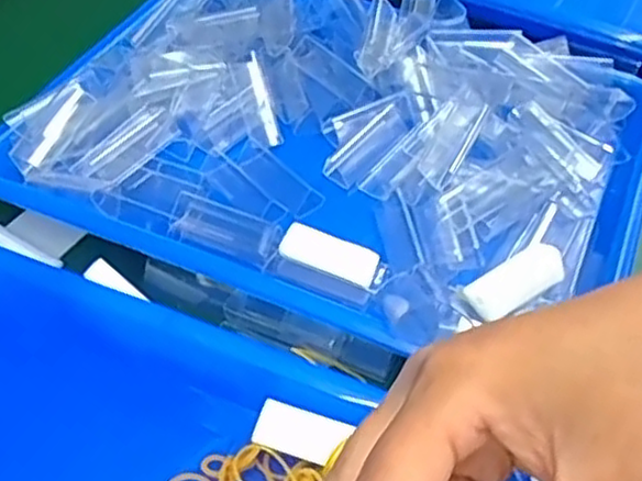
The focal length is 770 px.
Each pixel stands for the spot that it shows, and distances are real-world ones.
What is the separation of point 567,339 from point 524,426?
26 millimetres

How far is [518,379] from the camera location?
0.654ft

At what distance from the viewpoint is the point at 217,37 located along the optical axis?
0.459 metres

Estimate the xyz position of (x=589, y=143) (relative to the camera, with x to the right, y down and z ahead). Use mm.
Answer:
(143, -52, 406)

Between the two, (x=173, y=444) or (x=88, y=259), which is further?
(x=88, y=259)

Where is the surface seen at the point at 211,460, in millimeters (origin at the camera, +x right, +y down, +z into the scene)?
(-45, 91, 318)

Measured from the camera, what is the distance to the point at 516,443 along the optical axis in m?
0.201

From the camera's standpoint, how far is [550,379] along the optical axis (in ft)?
0.651

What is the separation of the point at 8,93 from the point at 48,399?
65.00 inches

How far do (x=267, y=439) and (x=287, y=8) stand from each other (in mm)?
281

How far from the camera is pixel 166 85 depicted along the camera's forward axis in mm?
435

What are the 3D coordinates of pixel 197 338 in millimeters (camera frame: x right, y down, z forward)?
(-53, 42, 331)

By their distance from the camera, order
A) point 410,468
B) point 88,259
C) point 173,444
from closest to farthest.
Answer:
1. point 410,468
2. point 173,444
3. point 88,259

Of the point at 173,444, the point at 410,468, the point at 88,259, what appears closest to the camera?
the point at 410,468

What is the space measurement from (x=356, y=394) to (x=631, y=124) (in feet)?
0.796

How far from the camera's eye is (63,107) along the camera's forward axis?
1.384 feet

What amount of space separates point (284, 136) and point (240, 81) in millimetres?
41

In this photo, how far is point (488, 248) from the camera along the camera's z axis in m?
0.392

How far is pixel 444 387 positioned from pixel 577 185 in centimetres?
24.0

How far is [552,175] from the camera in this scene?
16.07 inches

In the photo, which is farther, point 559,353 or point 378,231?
point 378,231

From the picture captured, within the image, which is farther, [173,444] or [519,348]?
[173,444]

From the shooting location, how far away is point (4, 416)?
0.341 metres
